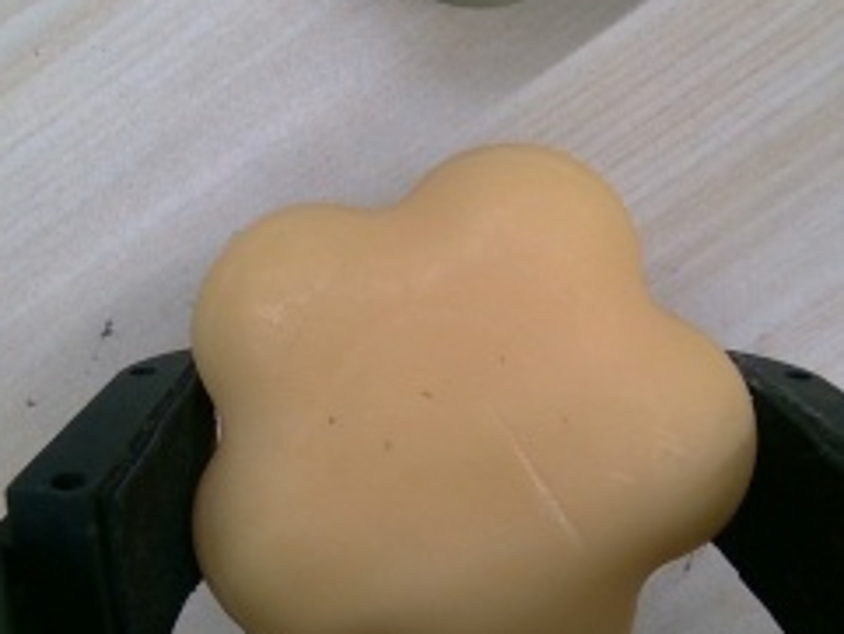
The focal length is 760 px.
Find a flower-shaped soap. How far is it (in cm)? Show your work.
Location: (488, 446)
Opposite edges: (223, 437), (752, 428)
Apparent size = √((752 − 223)² + (437 − 428)²) = 529 px
Real size ≈ 5.7 cm
Distance from the camera = focal length × real size / apparent size = 760 × 5.7 / 529 = 8.2 cm
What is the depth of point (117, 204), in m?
0.138
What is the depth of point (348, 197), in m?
0.137
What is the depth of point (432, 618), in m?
0.077
